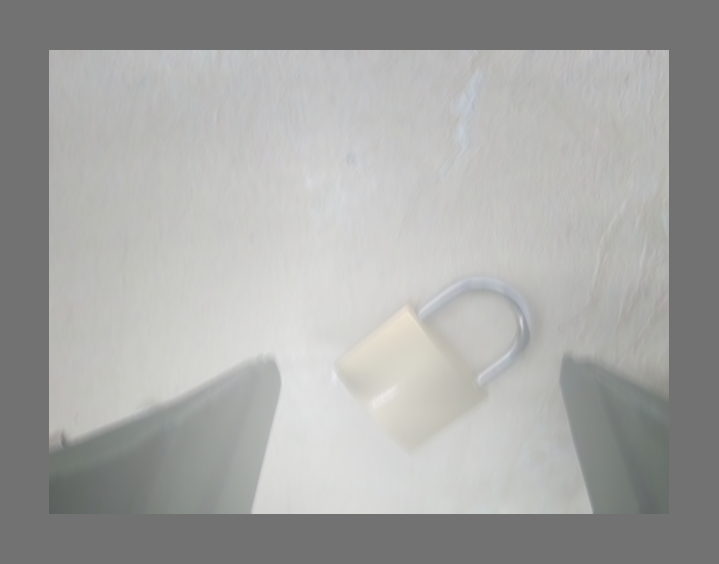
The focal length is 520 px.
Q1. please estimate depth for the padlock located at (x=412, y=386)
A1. 0.154m.

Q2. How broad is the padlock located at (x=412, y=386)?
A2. 0.037m.

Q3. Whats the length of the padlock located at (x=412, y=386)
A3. 0.058m.

